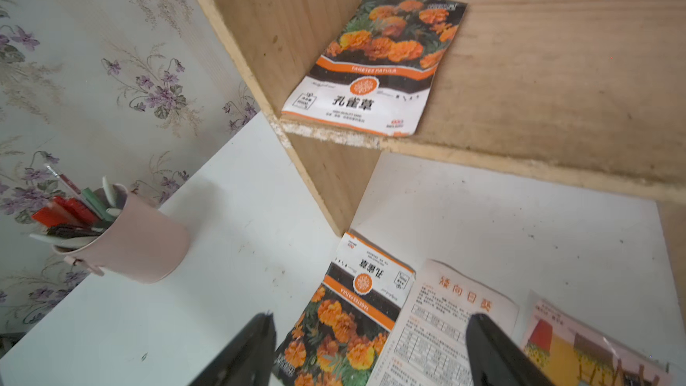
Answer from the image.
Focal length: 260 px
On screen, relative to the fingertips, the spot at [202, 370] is lower.
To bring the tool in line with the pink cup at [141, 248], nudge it left.
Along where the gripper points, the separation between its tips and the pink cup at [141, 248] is 211 mm.
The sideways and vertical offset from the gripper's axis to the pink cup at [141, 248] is 302 mm left and 149 mm down.
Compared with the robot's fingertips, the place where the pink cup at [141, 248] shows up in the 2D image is higher.
